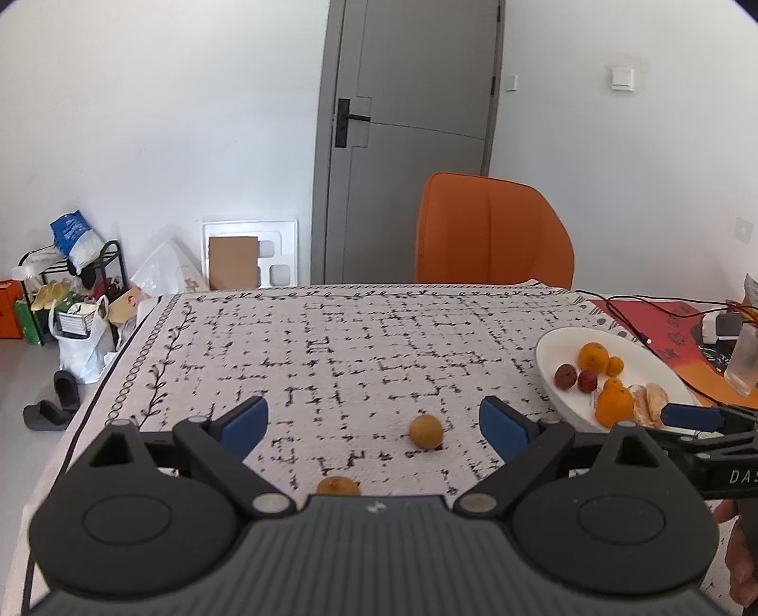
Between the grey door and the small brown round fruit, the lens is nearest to the small brown round fruit.
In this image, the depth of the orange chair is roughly 33 inches.
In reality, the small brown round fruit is 1 inch wide.
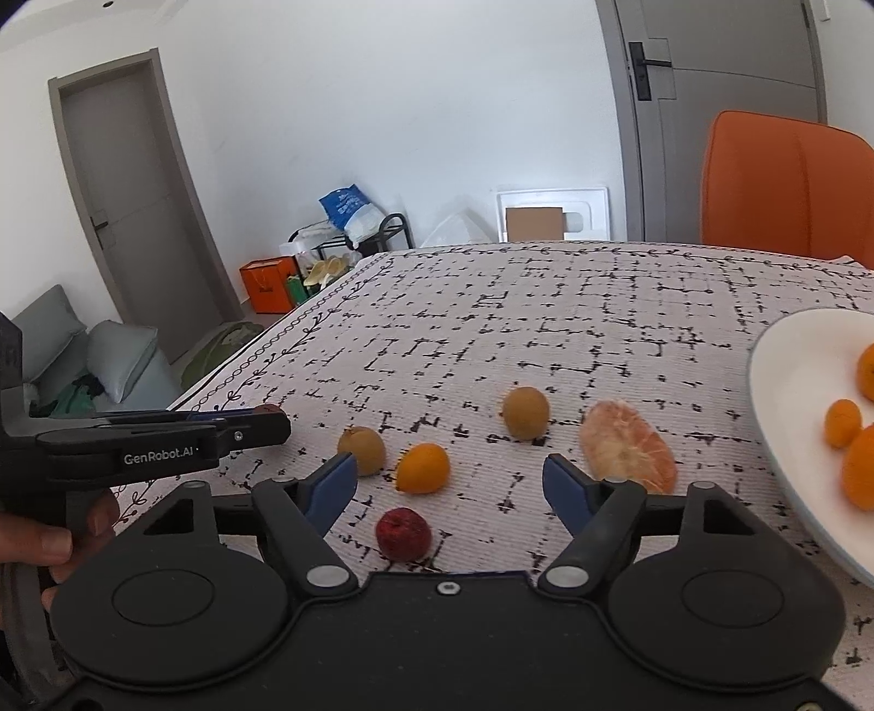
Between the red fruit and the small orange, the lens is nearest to the red fruit.
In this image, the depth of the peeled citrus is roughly 7 inches.
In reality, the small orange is 1 inch wide.
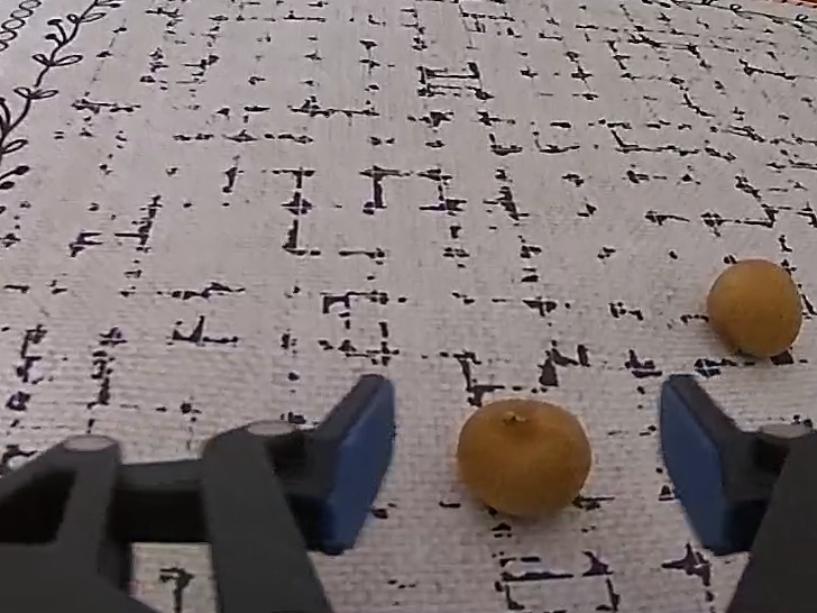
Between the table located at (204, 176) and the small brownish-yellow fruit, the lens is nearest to the small brownish-yellow fruit.
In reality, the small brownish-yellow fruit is 1 inch wide.
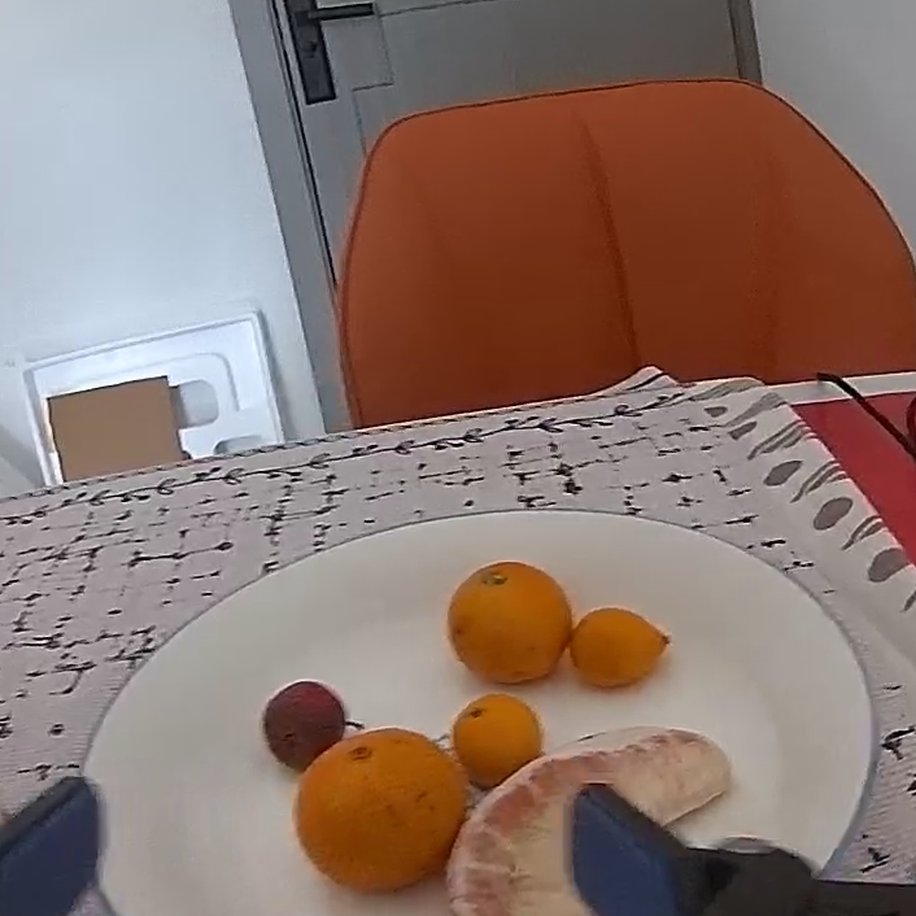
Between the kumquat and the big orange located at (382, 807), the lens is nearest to the big orange.
